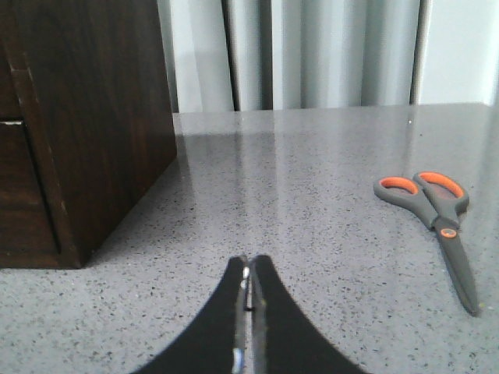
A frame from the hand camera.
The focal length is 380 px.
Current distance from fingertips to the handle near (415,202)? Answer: 261 millimeters
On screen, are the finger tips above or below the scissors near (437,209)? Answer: below
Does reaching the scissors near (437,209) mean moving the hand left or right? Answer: right
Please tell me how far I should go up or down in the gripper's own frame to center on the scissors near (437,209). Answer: down by 67 millimeters
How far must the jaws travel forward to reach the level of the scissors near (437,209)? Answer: 193 millimeters
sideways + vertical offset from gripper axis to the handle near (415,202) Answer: right by 145 millimeters, down by 66 millimeters
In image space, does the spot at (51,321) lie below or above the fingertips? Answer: below
